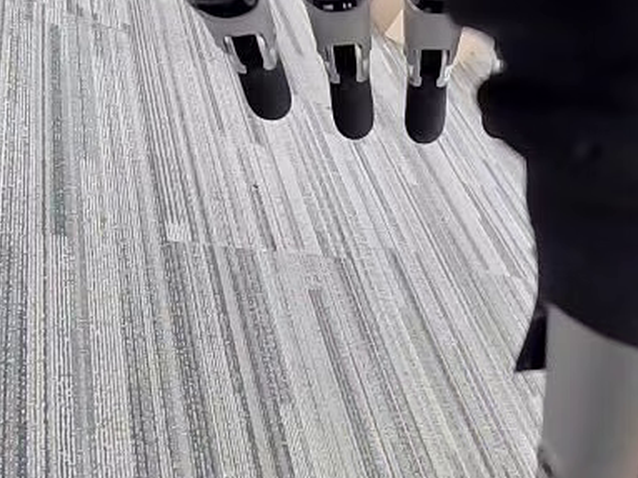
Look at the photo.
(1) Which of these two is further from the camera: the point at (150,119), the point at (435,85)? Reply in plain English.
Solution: Of the two, the point at (150,119) and the point at (435,85), the farther is the point at (150,119).
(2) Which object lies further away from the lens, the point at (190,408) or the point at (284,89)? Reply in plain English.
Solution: Between the point at (284,89) and the point at (190,408), the one that lies farther from the camera is the point at (190,408).
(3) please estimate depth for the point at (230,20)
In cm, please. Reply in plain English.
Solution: The point at (230,20) has a depth from the camera of 13 cm.
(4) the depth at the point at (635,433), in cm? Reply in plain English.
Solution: From the viewpoint of this photo, the point at (635,433) is 5 cm away.
